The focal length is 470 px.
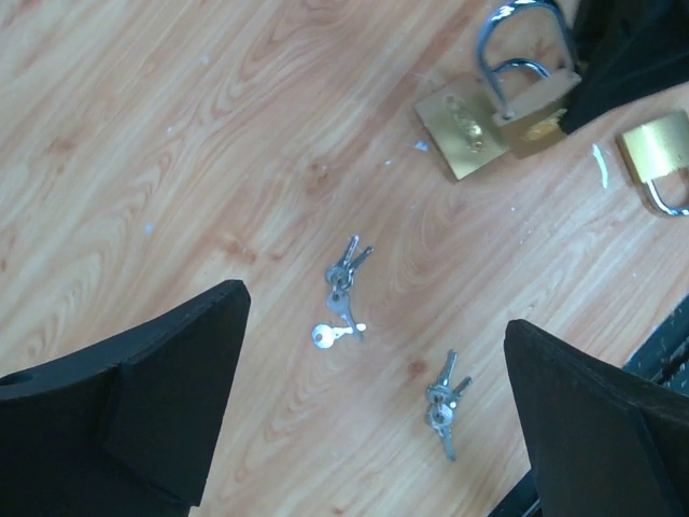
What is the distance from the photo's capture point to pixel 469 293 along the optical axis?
1.154 ft

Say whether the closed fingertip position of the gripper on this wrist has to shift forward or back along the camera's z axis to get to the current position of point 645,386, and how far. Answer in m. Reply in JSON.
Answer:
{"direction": "back", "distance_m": 0.064}

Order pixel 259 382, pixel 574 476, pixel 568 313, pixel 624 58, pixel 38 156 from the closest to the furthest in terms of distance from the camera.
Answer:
pixel 574 476 < pixel 624 58 < pixel 568 313 < pixel 259 382 < pixel 38 156

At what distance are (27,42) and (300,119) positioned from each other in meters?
0.250

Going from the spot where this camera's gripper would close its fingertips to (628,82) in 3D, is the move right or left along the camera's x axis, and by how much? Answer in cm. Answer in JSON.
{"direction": "right", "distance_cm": 14.4}

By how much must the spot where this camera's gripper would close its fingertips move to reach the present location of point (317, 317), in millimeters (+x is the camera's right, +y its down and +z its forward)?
(-29, 26, 220)

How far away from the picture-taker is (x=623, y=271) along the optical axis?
1.099 ft

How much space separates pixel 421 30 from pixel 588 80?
0.543 feet

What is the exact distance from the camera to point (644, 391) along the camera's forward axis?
8.1 centimetres

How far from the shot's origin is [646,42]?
0.701 ft

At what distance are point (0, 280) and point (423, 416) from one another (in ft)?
1.228

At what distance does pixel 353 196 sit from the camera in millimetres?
367

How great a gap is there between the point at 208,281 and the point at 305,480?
177 mm

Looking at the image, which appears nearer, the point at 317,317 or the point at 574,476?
the point at 574,476

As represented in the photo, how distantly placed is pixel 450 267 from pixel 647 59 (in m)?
0.183

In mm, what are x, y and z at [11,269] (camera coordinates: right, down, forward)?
(-284, 10, 409)

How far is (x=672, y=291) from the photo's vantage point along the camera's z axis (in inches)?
12.97

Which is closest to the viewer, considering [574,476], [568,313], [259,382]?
[574,476]

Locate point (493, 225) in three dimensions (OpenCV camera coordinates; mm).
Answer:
(114, -25, 350)

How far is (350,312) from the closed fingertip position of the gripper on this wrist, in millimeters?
217

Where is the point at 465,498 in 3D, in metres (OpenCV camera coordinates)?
(0.093, 0.184, 0.349)

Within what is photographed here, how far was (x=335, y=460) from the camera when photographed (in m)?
0.365

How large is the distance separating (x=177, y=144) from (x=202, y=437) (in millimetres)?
320

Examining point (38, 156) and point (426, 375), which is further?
point (38, 156)

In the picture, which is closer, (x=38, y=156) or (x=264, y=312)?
(x=264, y=312)

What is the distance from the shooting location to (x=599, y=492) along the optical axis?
82 mm

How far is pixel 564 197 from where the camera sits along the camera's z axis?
13.48 inches
